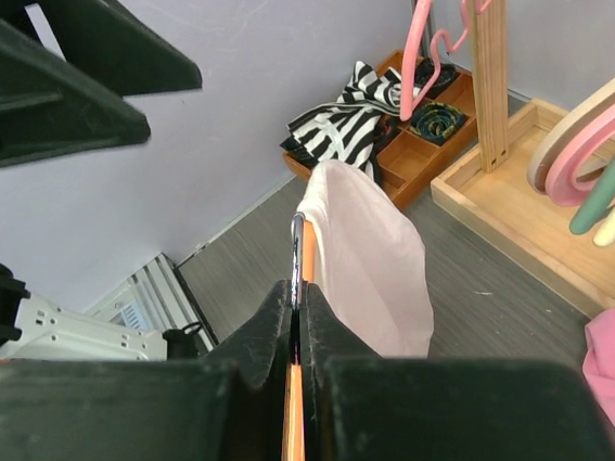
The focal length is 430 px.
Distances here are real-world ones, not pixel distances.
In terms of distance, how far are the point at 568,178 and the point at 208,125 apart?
643 mm

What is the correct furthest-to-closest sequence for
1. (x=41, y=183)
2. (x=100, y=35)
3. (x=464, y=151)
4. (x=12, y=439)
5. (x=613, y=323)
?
(x=464, y=151), (x=41, y=183), (x=613, y=323), (x=100, y=35), (x=12, y=439)

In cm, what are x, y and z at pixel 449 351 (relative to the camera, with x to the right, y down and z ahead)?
(19.9, 17.1, 59.5)

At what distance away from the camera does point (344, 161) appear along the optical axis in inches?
30.18

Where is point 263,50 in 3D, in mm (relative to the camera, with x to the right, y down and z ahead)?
(-78, -315, 749)

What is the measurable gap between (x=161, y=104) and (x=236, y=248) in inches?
11.62

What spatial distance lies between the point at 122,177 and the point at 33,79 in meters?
0.612

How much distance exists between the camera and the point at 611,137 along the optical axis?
24.4cm

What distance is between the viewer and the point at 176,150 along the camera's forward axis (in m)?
0.767

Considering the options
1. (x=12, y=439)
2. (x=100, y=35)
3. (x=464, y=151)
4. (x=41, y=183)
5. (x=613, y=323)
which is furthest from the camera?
(x=464, y=151)

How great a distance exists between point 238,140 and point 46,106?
26.17 inches

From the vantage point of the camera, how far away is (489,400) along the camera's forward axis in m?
0.033

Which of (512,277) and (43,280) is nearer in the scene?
(512,277)

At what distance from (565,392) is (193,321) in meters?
0.780

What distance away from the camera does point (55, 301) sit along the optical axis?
813mm

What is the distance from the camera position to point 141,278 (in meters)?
0.868

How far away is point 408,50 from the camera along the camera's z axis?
0.333 meters

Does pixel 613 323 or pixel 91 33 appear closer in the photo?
pixel 91 33

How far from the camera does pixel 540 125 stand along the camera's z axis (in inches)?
28.61

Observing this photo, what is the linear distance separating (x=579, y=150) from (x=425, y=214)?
0.506 meters

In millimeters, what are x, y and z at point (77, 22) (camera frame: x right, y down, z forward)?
(-117, -106, 216)

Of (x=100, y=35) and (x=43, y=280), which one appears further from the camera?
(x=43, y=280)

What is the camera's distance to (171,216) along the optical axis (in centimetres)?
84.7
